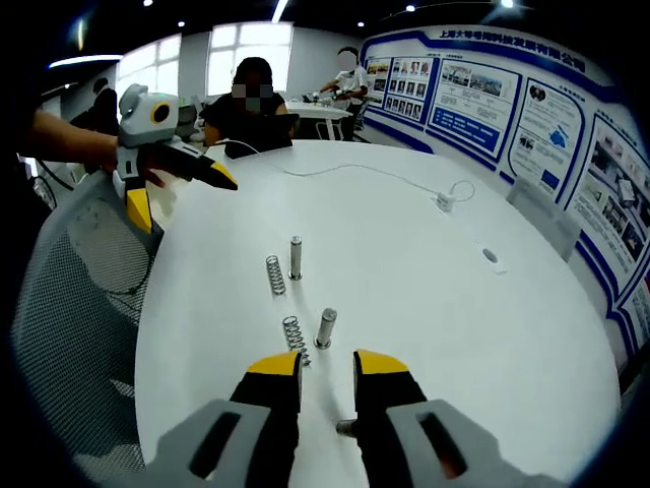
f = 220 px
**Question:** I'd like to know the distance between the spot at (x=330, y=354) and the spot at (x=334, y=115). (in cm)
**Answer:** Just about 221.0 centimeters.

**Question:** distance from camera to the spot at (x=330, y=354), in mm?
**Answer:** 193 millimeters from the camera.

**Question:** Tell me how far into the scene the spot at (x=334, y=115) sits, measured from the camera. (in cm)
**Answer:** That's 184.0 centimeters.

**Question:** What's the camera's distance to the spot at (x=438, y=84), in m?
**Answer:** Maybe 1.808 meters.

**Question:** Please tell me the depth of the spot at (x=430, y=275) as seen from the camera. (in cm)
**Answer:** 29.1 centimeters.

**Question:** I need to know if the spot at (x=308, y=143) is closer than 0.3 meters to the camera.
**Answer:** no

